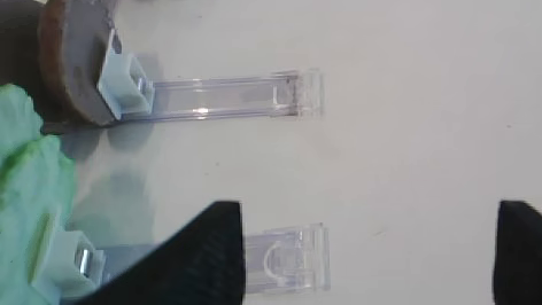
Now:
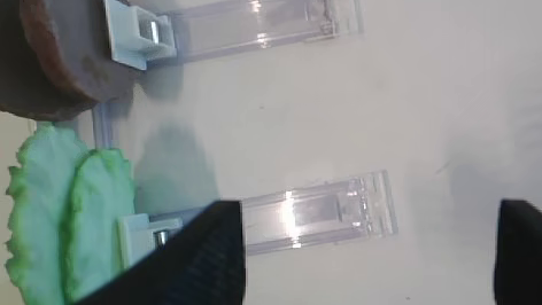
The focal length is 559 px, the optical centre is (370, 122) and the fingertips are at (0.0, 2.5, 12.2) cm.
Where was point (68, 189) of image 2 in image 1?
[19, 147]
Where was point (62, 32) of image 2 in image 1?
[69, 36]
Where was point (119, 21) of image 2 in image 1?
[114, 63]
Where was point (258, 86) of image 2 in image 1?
[219, 147]
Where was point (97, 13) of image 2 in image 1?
[98, 49]
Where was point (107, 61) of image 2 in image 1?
[92, 86]
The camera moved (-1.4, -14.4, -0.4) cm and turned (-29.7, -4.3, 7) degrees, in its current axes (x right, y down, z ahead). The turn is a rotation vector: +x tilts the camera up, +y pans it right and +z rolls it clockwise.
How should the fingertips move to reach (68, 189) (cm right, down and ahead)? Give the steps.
Match in image 1: (19, 147)
Lens distortion: small
Without the rotation = (19, 147) rotated by (29.7, 4.3, -7) degrees = (32, -112)
Parallax in y = -112 - 189 = -301 px
Pixels from centre = -112 - 122 = -234 px
Depth = (focal length * move down - pixels from centre * move ahead) / parallax = (559 * (-14.4) - (-234) * (-0.4)) / (-301) = (-8049.6 - 93.6) / (-301) = -8143.2 / (-301) = 27.1 cm
Right of the camera ≈ -14.5 cm
Down from the camera ≈ 3.2 cm
From the fingertips = (right, down, depth) - fingertips = (-14.5, 3.2, 27.1) - (0.0, 2.5, 12.2) = (-14.5, 0.7, 14.9) cm
Would the fingertips close on that exact spot? no
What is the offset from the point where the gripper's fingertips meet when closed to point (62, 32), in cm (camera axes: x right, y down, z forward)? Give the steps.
Match in image 1: (69, 36)
Lens distortion: small
Without the rotation = (69, 36) rotated by (29.7, 4.3, -7) degrees = (31, -260)
Parallax in y = -260 - 32 = -292 px
Pixels from centre = -260 - 122 = -382 px
Depth = (focal length * move down - pixels from centre * move ahead) / parallax = (559 * (-14.4) - (-382) * (-0.4)) / (-292) = (-8049.6 - 152.8) / (-292) = -8202.4 / (-292) = 28.1 cm
Right of the camera ≈ -15.3 cm
Down from the camera ≈ -4.5 cm
From the fingertips = (right, down, depth) - fingertips = (-15.3, -4.5, 28.1) - (0.0, 2.5, 12.2) = (-15.3, -7.0, 15.9) cm
Would the fingertips close on that exact spot? no
